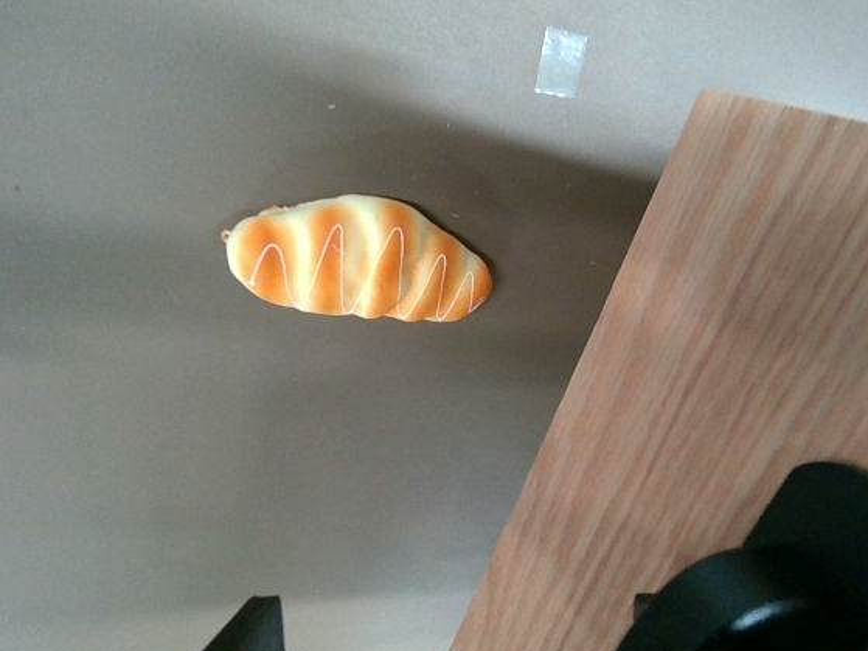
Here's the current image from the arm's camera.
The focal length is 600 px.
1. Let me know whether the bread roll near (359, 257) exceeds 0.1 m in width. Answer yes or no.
No.
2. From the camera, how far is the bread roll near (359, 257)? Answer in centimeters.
29.0 cm.
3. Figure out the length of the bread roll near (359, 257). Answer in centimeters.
13.3 cm.
